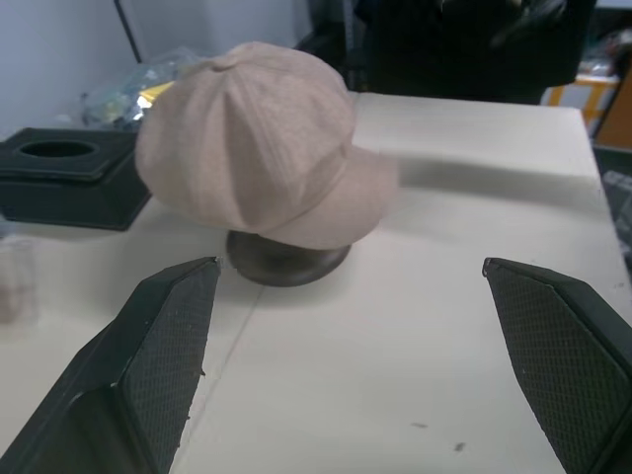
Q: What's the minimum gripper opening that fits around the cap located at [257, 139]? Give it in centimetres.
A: 16 cm
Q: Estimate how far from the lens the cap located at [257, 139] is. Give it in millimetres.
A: 285 mm
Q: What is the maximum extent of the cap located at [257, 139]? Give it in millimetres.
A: 226 mm
